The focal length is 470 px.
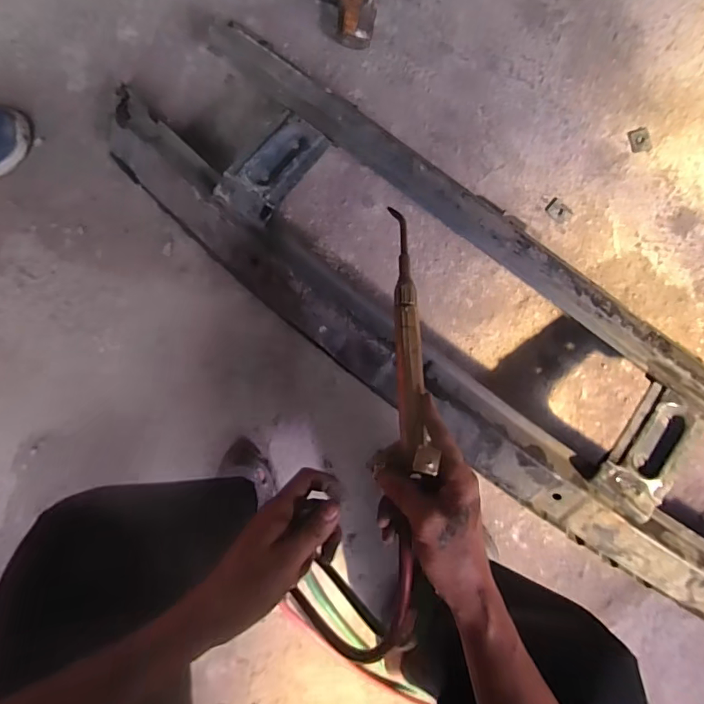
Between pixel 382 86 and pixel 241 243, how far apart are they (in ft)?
1.228

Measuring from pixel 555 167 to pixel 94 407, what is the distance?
91.9 cm

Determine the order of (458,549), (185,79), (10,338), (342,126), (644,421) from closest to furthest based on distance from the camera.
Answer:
1. (458,549)
2. (644,421)
3. (342,126)
4. (185,79)
5. (10,338)

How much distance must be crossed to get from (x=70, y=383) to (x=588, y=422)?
919 mm

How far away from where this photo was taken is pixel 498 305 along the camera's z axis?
0.782m

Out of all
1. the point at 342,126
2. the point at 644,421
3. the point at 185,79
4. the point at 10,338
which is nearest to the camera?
the point at 644,421

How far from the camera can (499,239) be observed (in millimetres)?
677

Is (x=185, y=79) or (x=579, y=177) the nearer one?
(x=579, y=177)

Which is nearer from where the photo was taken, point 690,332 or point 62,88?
point 690,332

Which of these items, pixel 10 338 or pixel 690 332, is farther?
pixel 10 338

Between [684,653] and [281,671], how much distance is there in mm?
681

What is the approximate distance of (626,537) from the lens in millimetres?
657

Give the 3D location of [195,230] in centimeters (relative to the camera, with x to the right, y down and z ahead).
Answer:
(-23.5, -19.4, 73.7)

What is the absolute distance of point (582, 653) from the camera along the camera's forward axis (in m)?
0.487

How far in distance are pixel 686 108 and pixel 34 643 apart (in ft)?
3.614

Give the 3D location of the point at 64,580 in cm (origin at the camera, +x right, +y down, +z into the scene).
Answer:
(-28.9, 22.8, 56.5)

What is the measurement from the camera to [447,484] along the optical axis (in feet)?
1.373

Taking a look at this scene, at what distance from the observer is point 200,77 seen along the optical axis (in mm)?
817

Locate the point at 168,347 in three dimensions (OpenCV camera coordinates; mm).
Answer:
(-320, -19, 896)

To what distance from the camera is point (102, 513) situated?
1.960ft

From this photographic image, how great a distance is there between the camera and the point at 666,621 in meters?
0.786

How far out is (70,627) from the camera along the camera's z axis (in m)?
0.571

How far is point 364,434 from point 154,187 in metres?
0.538
